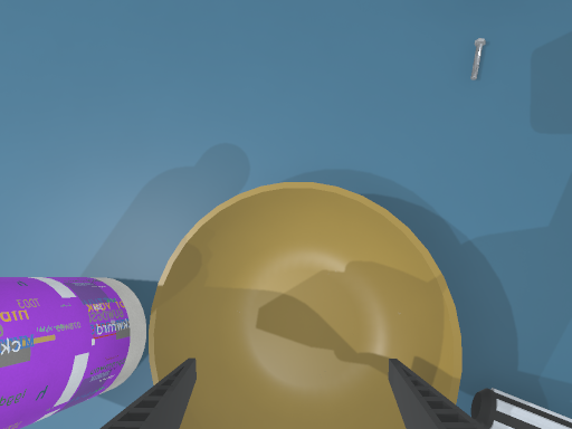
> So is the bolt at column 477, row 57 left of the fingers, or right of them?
Right.
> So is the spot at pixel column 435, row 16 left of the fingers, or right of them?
Right.
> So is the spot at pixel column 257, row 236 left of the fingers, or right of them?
Left.
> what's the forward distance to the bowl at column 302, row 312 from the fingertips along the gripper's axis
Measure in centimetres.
3.8 cm.
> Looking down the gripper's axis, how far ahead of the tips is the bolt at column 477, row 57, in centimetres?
6.0 cm.
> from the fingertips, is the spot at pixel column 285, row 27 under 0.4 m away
Yes.
